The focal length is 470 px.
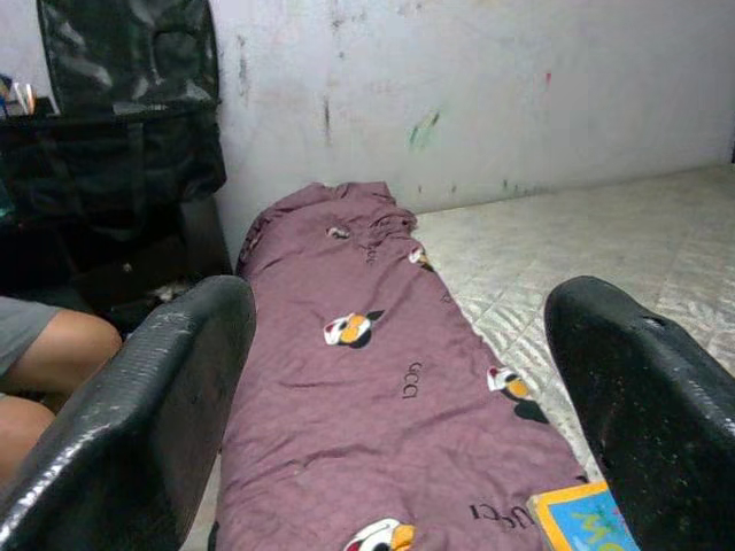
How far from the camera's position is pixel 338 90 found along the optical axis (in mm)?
1401

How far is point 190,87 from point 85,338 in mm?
822

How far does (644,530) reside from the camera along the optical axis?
0.07 m

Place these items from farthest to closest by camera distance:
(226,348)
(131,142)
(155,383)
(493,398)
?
(131,142) → (493,398) → (226,348) → (155,383)

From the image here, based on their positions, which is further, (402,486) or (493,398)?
(493,398)

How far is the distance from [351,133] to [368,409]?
99.8 cm

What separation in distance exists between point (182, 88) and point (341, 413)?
1.05m

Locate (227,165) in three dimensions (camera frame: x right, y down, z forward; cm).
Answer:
(-43.2, -33.6, 143.0)

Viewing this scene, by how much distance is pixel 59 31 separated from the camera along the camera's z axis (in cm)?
121.7

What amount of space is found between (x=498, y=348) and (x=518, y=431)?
0.23 m

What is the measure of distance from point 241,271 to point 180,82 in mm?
551

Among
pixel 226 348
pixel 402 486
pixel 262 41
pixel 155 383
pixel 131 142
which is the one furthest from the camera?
pixel 262 41

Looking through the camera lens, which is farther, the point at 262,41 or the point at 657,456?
the point at 262,41

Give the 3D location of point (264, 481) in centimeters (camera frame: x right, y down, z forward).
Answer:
(-13.3, 26.3, 59.6)

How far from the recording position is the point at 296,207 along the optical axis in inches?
55.89

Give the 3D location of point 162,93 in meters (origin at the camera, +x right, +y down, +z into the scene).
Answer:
(-0.570, -0.503, 1.285)

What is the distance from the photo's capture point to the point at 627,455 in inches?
2.87

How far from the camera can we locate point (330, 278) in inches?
42.94

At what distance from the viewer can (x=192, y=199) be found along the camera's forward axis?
108.9 cm

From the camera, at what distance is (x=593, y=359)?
83 mm

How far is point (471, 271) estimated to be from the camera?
44.19 inches

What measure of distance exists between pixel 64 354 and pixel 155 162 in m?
0.46

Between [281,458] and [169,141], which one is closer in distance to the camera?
[281,458]
